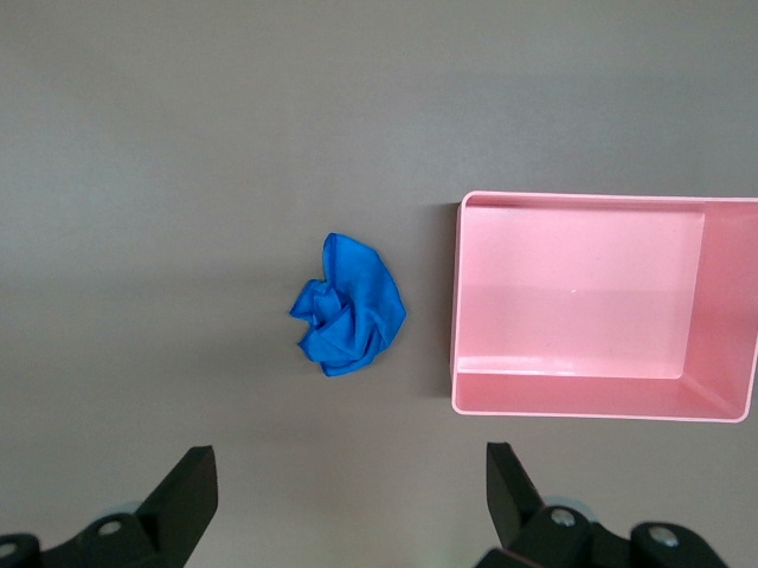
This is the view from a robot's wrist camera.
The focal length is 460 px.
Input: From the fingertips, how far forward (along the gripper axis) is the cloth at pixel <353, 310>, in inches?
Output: 15.6
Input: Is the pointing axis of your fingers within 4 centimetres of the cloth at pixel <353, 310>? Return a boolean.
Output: True
